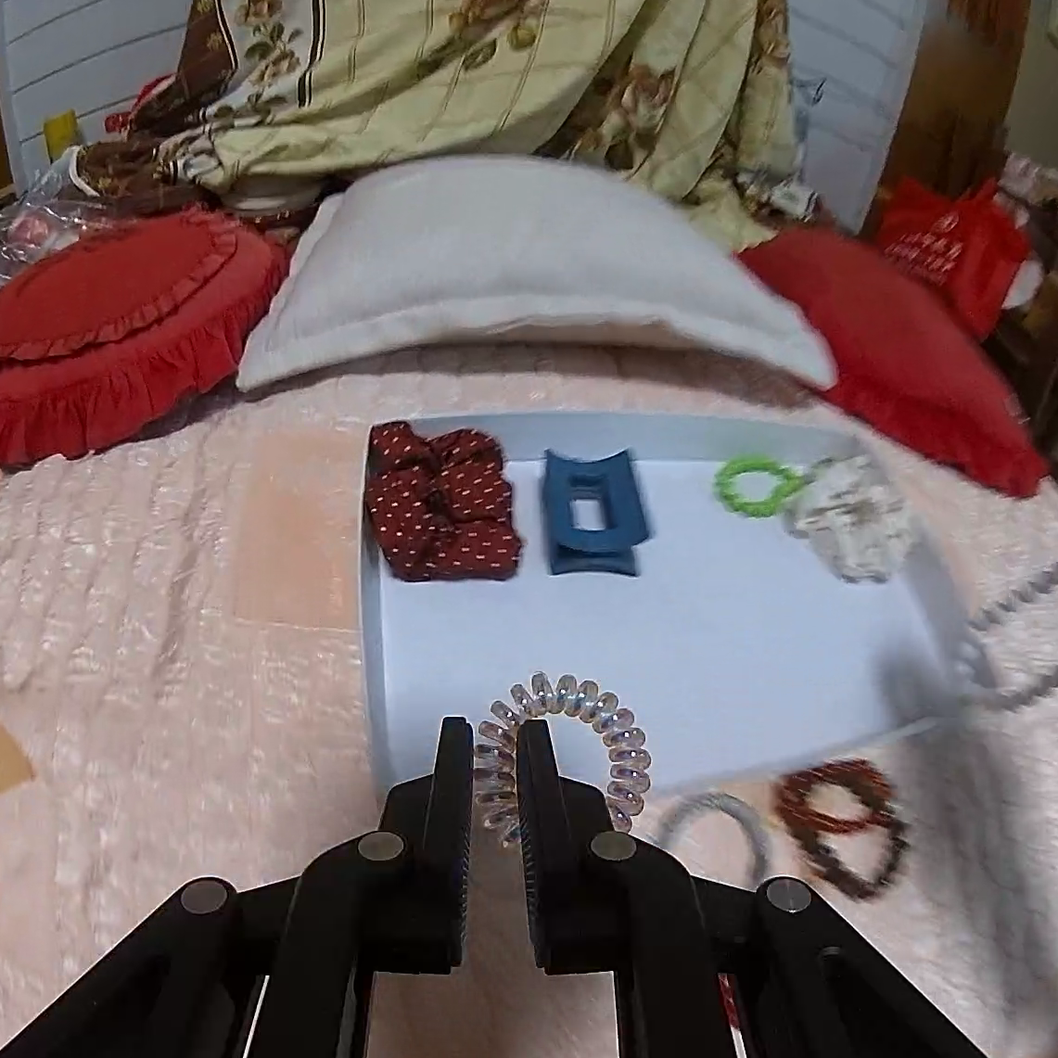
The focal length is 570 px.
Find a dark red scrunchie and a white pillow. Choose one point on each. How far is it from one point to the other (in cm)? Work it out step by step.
Dark red scrunchie: at (442, 512), depth ~ 27.0 cm
White pillow: at (526, 266), depth ~ 32.4 cm
Difference across the image ~ 18.1 cm
Depth difference = 32.4 - 27.0 = 5.4 cm
Distance = sqrt(difference across the image**2 + depth difference**2) = sqrt(18.1**2 + 5.4**2) = 18.9 cm
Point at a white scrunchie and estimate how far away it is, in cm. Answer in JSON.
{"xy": [850, 526], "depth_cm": 28.8}
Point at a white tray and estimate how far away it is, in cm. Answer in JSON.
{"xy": [683, 637], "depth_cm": 26.7}
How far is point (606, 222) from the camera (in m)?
0.333
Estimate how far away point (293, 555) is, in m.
0.276
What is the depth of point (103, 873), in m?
0.181
